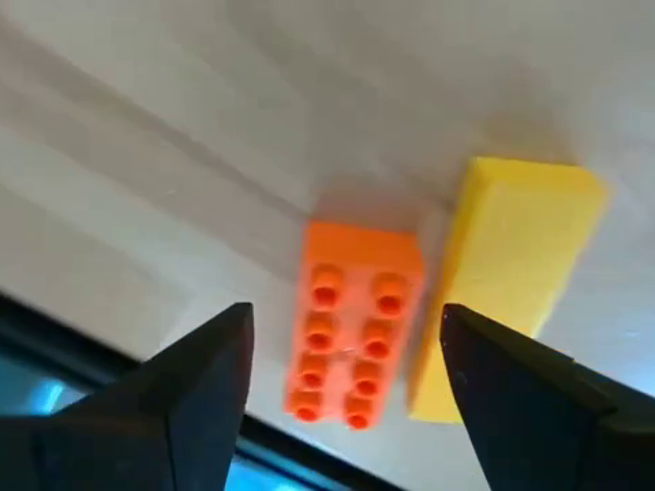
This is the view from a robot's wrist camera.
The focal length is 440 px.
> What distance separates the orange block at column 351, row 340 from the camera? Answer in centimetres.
11.5cm
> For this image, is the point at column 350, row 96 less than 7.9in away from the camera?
Yes
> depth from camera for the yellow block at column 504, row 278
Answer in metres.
0.109m
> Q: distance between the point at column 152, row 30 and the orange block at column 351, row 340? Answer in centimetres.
8.8cm
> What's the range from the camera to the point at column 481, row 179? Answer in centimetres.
10.0cm
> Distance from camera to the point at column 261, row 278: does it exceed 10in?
No
